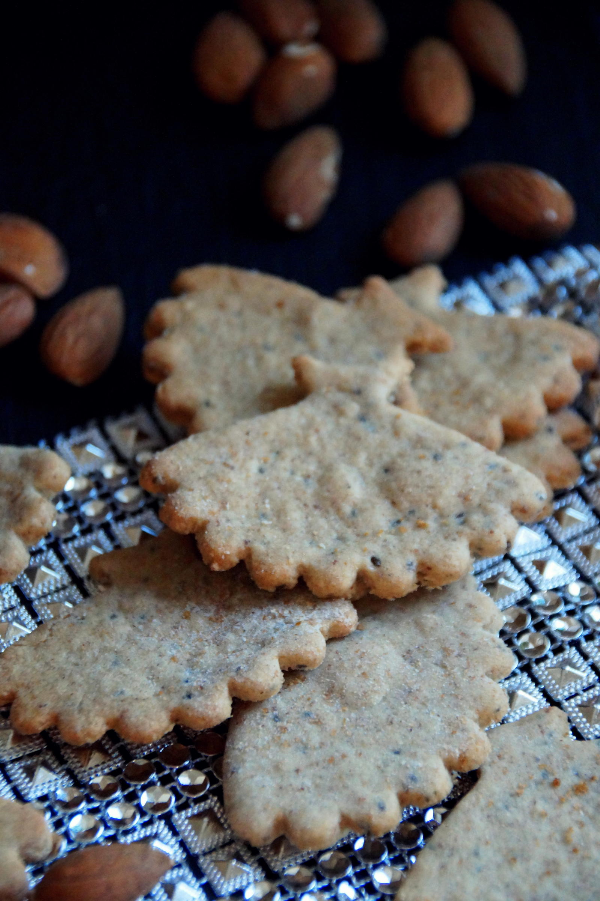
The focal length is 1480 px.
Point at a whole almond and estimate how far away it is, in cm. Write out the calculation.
Position in the image: (519, 199)
Edges: (460, 174), (572, 223)
Span in the image = √((572 - 460)² + (223 - 174)²) = 122 px
Real span ≈ 2.4 cm
Depth = focal length · real span / span in the image = 1480 · 2.4 / 122 = 29.1 cm
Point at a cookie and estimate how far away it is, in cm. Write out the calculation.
Position in the image: (342, 490)
Edges: (140, 479), (544, 501)
Span in the image = √((544 - 140)² + (501 - 479)²) = 405 px
Real span ≈ 6.2 cm
Depth = focal length · real span / span in the image = 1480 · 6.2 / 405 = 22.7 cm
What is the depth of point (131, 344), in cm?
27.7
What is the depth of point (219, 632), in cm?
22.0
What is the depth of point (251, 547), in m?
0.222
